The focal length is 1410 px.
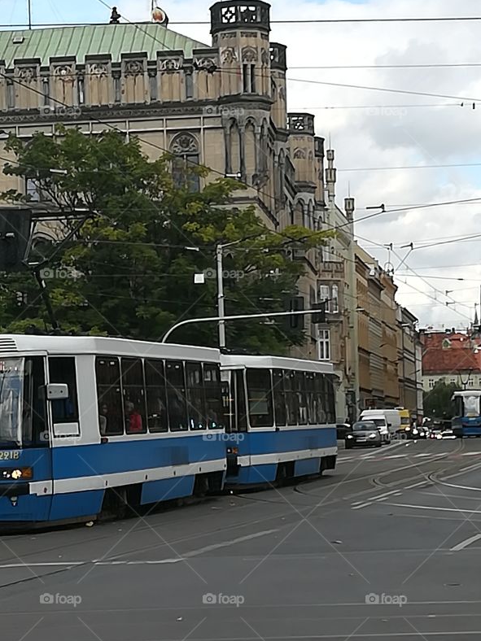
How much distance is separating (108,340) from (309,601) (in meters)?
11.6

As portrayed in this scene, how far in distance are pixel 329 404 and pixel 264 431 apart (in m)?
6.22

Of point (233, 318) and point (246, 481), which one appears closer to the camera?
point (246, 481)

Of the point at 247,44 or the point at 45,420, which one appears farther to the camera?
the point at 247,44

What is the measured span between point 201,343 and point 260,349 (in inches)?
97.2

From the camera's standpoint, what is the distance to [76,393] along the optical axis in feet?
75.8

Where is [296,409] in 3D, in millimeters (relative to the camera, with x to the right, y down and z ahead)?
(1426, 2263, 35663)

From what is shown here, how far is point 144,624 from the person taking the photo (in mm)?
12274

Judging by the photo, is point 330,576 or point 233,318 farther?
point 233,318

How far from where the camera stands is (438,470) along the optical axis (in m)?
40.5

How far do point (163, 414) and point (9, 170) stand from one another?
29325 millimetres

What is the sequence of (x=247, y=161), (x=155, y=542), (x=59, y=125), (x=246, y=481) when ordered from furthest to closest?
1. (x=247, y=161)
2. (x=59, y=125)
3. (x=246, y=481)
4. (x=155, y=542)

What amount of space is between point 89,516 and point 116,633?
12.3m

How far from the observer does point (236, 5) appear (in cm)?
7877

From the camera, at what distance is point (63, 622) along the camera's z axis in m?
12.4

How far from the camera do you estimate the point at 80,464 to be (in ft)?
75.4

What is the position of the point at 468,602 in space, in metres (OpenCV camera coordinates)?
(2.15, 2.66, 13.20)

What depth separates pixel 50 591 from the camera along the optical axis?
1457 centimetres

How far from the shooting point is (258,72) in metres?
79.2

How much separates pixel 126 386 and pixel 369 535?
263 inches

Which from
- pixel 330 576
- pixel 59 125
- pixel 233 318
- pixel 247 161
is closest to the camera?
pixel 330 576

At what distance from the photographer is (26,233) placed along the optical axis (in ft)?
94.0

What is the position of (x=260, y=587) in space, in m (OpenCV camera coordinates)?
(0.21, 2.80, 14.61)
